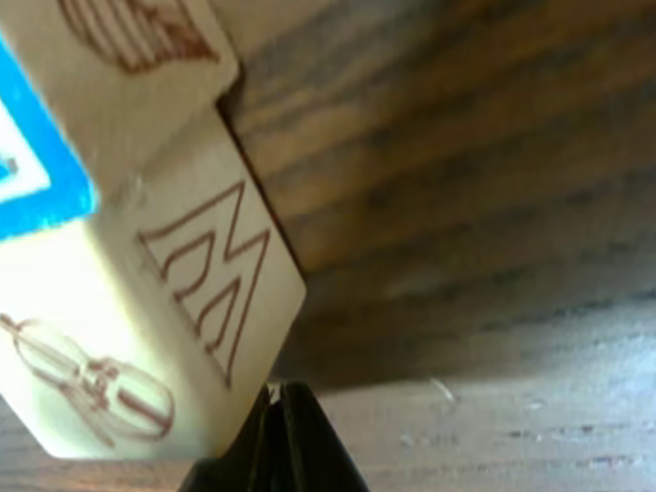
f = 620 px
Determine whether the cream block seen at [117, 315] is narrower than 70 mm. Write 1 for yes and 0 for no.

1

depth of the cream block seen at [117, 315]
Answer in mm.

It's roughly 59 mm from the lens.

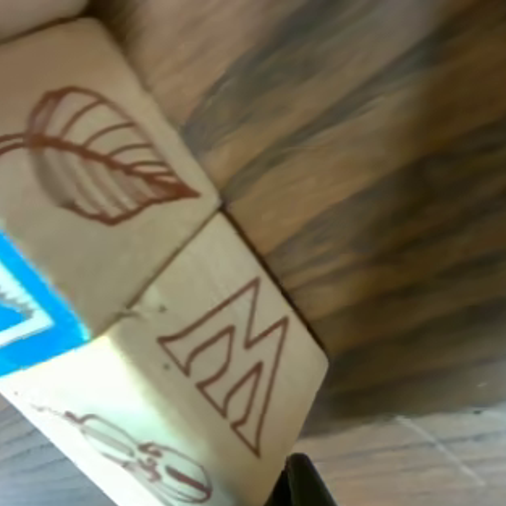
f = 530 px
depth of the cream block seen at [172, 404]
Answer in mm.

It's roughly 62 mm from the lens.

